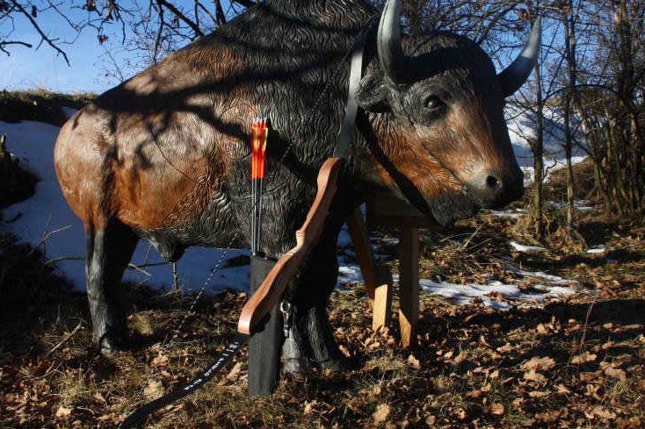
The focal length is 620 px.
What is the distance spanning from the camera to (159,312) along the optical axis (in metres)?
4.82

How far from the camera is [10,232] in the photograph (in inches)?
224

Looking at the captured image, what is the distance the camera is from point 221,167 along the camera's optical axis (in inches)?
128

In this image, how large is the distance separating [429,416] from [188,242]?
1.61 meters

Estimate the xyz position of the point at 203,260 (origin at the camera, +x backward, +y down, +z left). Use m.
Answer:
(-6.46, 0.48, 1.25)

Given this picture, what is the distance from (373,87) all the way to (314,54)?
424mm

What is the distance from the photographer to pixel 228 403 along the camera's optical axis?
10.4ft

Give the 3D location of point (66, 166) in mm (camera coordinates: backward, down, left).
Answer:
(-3785, -301, 1596)

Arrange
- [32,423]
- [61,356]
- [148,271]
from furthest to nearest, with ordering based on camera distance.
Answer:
1. [148,271]
2. [61,356]
3. [32,423]

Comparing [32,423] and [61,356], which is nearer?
[32,423]

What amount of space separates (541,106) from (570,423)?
6221 millimetres

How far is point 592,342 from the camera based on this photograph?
170 inches

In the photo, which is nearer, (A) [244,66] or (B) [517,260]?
(A) [244,66]

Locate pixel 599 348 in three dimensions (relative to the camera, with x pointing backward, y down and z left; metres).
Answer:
(-4.17, 0.88, -1.82)

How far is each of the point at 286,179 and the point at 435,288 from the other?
10.9 ft

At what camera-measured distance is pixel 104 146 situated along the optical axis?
3.60 meters

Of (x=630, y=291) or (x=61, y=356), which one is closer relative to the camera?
(x=61, y=356)

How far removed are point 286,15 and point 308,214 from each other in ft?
3.85

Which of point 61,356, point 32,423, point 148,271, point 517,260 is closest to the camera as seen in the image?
point 32,423

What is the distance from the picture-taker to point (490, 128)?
2.83m

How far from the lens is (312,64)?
10.4 feet

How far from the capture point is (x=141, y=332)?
4.28 m

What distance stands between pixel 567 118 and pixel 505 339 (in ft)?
17.9
